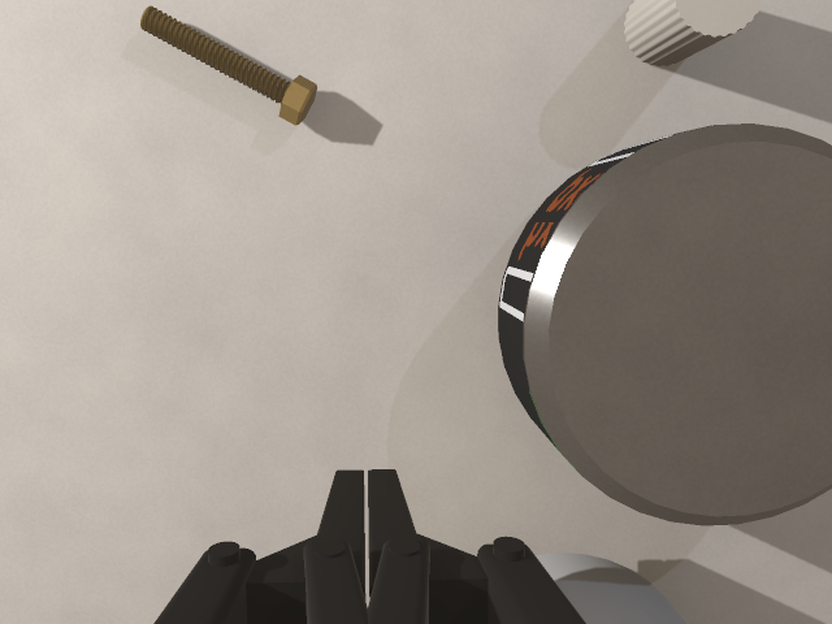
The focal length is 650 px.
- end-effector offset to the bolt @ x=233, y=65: Left: 3.0 centimeters / up: 9.6 centimeters / forward: 3.2 centimeters.
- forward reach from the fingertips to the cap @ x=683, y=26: 1.5 centimeters.
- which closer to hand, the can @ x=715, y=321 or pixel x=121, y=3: The can @ x=715, y=321.
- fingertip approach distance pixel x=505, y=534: 3.8 centimeters.
